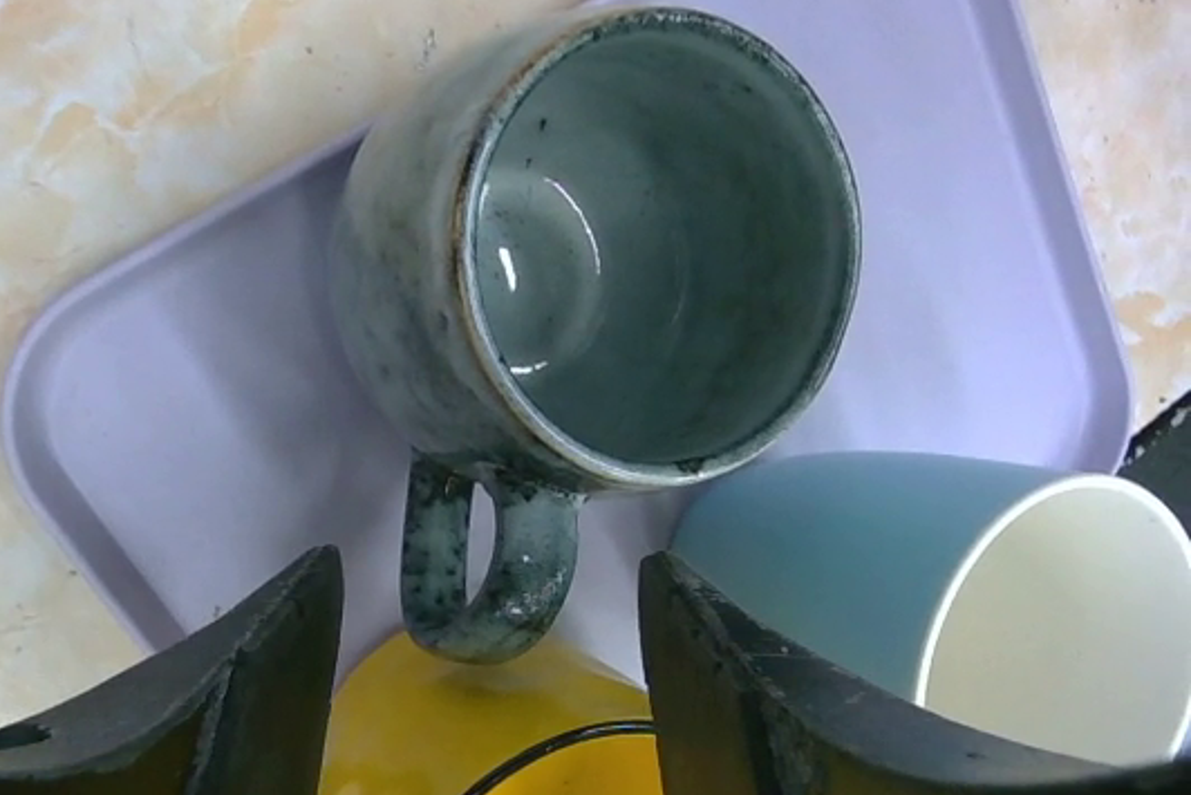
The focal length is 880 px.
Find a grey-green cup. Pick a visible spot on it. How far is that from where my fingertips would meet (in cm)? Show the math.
Where the fingertips would meet: pixel (491, 575), depth: about 14.9 cm
Grey-green cup: pixel (596, 258), depth: about 22.4 cm
Ahead = object depth - fingertip depth = 22.4 - 14.9 = 7.5 cm
Right of the fingertips: about 2.7 cm
Down from the fingertips: about -7.1 cm
Distance = sqrt(ahead^2 + right^2 + down^2) = sqrt(7.5^2 + 2.7^2 + (-7.1)^2) = 10.7 cm
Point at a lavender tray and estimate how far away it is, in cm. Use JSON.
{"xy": [193, 437], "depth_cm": 20.6}
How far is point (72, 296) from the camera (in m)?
0.187
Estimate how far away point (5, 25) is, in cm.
18.4
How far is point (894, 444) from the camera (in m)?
0.282
